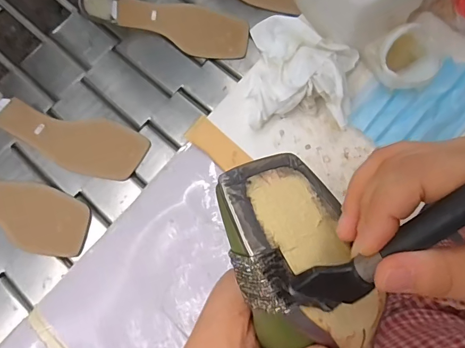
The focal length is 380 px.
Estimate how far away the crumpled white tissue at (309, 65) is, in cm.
44.2
